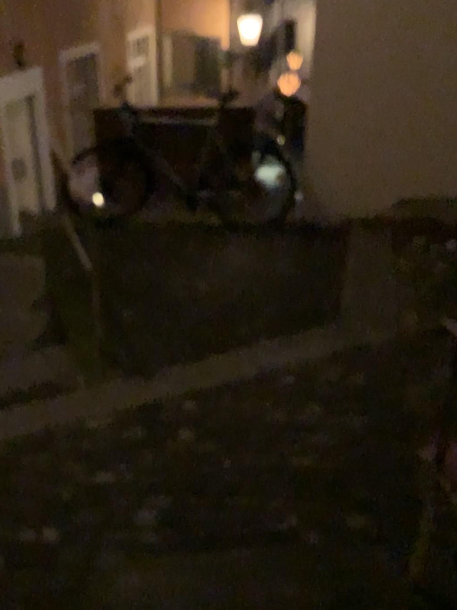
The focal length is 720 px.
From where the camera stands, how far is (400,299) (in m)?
4.27

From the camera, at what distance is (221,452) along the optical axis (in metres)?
2.87

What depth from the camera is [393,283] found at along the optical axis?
4.51 m

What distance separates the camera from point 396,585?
2.00 metres

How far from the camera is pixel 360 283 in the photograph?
4.53 metres

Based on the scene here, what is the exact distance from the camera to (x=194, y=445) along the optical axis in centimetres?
292

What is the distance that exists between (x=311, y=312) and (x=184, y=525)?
207 centimetres

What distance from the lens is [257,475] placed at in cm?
271

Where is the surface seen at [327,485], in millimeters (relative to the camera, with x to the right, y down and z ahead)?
(366, 668, 2653)

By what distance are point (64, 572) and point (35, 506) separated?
0.45m

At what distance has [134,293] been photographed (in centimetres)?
468

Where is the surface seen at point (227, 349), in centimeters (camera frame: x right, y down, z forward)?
(0, 24, 384)

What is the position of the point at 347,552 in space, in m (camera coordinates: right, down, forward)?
(0.36, 0.75, 2.19)

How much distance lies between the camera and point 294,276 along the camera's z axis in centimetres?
486
